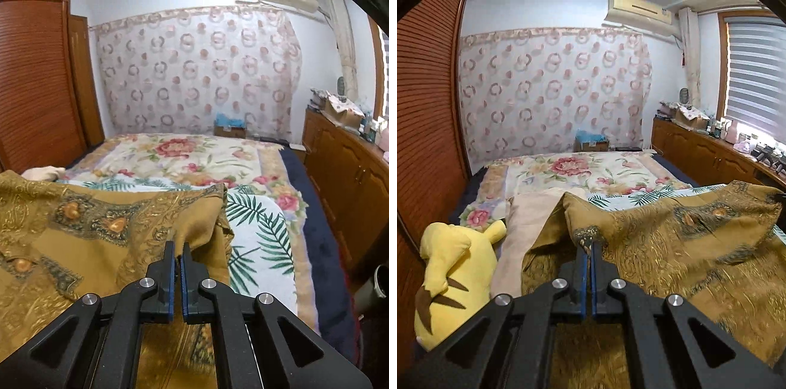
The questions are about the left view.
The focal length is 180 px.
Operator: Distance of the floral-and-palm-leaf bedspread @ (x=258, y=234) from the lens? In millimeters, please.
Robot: Around 253 mm.
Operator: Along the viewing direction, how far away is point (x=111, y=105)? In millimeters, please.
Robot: Roughly 1901 mm from the viewpoint.
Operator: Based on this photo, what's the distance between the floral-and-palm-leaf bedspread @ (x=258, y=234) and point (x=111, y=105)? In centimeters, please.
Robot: Roughly 228.0 cm in a straight line.
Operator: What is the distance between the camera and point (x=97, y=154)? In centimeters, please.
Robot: Depth: 109.3 cm.
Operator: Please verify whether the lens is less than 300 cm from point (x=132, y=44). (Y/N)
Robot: Y
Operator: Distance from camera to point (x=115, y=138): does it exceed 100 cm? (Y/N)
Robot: Y
